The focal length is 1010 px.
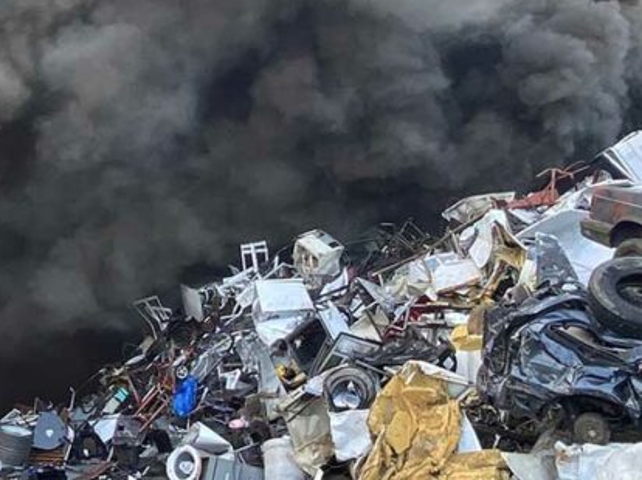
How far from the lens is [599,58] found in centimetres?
1661

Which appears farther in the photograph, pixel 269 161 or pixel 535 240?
pixel 269 161

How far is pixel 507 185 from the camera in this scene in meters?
16.8

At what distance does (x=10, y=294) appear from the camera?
44.5 ft

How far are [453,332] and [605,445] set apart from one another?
2.70 meters

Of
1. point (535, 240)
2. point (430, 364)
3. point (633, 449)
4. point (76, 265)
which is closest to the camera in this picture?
point (633, 449)

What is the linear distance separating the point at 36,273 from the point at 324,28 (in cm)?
555

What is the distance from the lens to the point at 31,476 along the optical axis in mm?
9453

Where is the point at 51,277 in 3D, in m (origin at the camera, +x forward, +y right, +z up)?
(13.50, -3.67, -0.53)

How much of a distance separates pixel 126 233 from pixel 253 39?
3484 millimetres

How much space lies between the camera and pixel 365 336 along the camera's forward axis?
10710 mm

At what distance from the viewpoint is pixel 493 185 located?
54.7 ft

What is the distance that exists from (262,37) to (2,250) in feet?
16.4

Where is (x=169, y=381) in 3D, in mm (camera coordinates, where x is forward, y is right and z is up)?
(11930, -1792, -1667)

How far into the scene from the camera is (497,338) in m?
8.37

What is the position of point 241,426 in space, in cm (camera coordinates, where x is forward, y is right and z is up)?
(966, -77, -175)

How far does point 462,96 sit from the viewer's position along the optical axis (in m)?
17.4

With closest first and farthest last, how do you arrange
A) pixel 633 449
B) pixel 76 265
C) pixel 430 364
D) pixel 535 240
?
pixel 633 449 → pixel 430 364 → pixel 535 240 → pixel 76 265

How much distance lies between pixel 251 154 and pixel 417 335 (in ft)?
18.6

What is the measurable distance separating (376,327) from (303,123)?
16.4ft

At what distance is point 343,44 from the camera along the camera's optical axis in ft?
48.9

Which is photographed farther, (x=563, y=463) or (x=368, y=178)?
(x=368, y=178)
